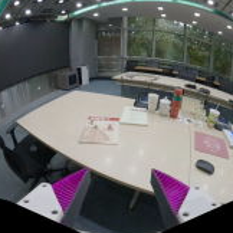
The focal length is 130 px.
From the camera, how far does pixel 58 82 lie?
4285 mm

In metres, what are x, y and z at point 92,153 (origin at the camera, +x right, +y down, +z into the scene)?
(-0.117, 0.177, 0.590)

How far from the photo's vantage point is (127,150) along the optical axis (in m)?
0.604

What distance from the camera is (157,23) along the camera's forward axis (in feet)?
12.828

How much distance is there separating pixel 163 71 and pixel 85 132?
2.711 m

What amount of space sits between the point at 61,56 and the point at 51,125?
4.122 meters

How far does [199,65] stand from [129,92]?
11.976ft

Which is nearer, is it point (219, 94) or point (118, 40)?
point (219, 94)

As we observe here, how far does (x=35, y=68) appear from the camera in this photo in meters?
3.132

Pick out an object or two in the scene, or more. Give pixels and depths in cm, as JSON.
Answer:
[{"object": "bottles", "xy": [176, 104], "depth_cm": 84.1}, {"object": "dark mouse", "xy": [204, 167], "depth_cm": 43.9}]

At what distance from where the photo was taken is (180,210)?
0.061 metres

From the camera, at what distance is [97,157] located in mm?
563

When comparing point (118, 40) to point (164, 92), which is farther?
point (118, 40)

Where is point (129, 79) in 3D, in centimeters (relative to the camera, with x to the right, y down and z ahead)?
(23.4, -64.2, 212.7)

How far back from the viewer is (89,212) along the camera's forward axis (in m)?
0.910

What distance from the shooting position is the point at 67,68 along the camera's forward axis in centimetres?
445.9

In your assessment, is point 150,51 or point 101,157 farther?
point 150,51

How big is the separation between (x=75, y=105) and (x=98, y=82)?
13.531 ft
